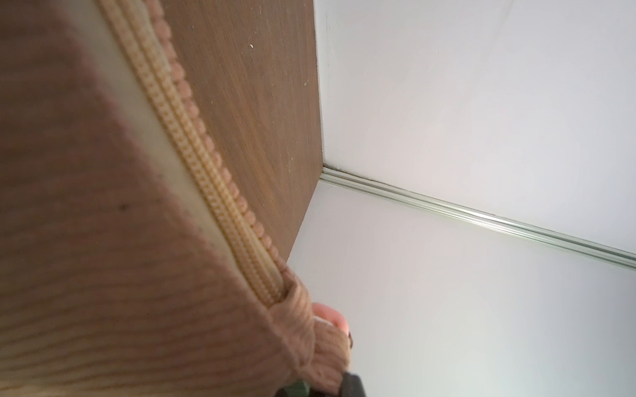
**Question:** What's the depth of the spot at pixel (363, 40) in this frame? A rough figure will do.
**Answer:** 507 mm.

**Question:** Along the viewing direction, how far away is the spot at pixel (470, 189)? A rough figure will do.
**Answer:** 683 mm.

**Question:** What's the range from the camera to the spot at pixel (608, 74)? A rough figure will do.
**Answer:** 397 mm.

